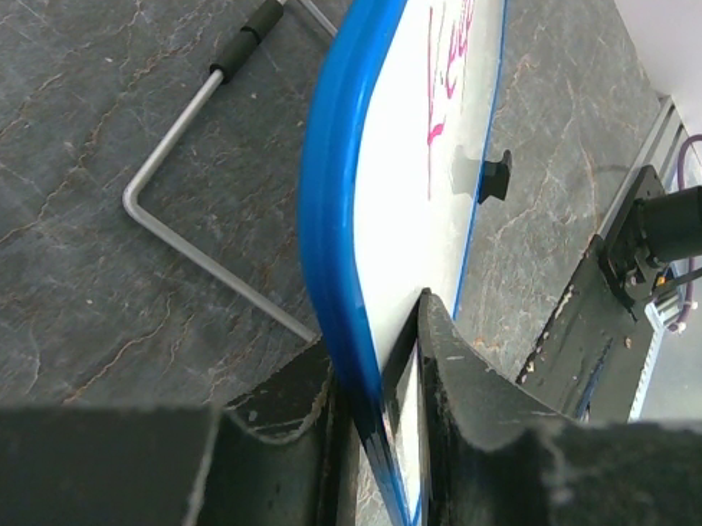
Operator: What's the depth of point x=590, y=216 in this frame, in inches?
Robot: 19 inches.
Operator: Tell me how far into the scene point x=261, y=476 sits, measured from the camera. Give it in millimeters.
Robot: 48 millimeters.
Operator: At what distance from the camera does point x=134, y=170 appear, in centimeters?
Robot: 21 centimeters.
